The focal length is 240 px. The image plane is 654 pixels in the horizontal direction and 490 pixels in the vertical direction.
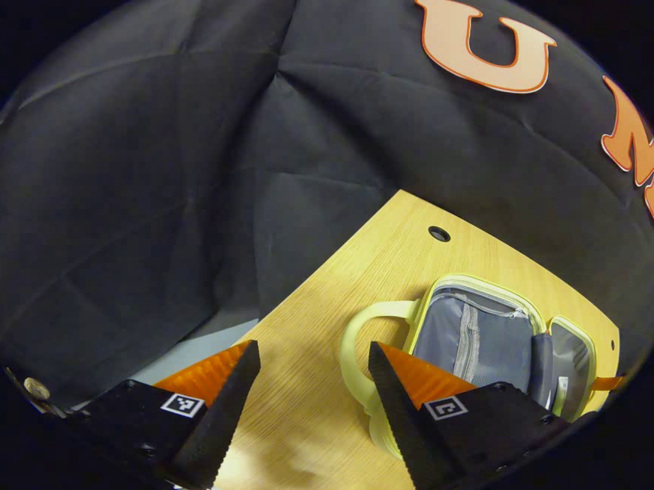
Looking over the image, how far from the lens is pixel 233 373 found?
3.79 inches

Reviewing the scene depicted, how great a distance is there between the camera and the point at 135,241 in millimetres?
394

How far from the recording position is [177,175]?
0.417 meters

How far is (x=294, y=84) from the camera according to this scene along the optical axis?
47.2cm

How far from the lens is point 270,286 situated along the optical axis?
2.872 feet

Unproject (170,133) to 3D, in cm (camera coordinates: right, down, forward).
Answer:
(-30.3, -24.9, 34.5)

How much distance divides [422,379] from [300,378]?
15.9 centimetres

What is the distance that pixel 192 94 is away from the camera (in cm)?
32.7

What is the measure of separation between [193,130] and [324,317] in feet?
1.547

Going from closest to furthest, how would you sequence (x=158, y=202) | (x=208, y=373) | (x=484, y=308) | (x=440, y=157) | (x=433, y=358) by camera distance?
(x=208, y=373) < (x=433, y=358) < (x=484, y=308) < (x=158, y=202) < (x=440, y=157)

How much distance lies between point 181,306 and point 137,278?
22.4 centimetres

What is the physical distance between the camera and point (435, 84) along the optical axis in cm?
36.7

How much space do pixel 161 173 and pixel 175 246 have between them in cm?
21.3

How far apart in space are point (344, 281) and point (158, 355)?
0.771 metres

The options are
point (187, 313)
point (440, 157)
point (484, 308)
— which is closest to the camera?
point (484, 308)

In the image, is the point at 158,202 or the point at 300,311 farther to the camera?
the point at 158,202

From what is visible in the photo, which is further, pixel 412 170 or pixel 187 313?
pixel 187 313

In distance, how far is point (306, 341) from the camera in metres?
0.247

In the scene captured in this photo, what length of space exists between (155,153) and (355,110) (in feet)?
1.517

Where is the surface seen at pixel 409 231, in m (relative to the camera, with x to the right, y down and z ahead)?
(0.174, -0.033, 0.485)

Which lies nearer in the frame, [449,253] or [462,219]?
[449,253]

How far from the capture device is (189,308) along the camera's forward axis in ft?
2.164

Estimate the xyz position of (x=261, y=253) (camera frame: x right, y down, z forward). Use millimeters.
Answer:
(-223, 33, 789)
